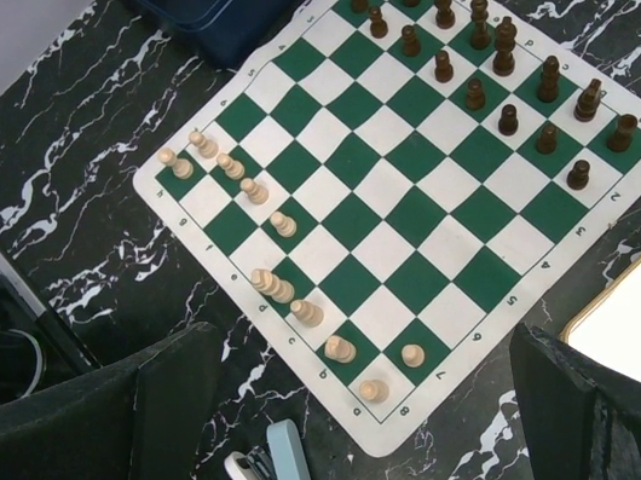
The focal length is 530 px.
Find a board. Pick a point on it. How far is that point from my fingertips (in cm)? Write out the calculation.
Where the fingertips would meet: at (361, 336), depth ≈ 14.9 cm
Board: at (446, 225), depth ≈ 40.5 cm
Ahead = object depth - fingertip depth = 40.5 - 14.9 = 25.6 cm
Right of the fingertips ≈ 5.2 cm
Down from the fingertips ≈ -5.5 cm
Straight-line distance = √(ahead² + right² + down²) = √(25.6² + 5.2² + (-5.5)²) = 26.7 cm
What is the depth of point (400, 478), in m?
0.368
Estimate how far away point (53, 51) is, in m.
0.531
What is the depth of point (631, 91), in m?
0.405
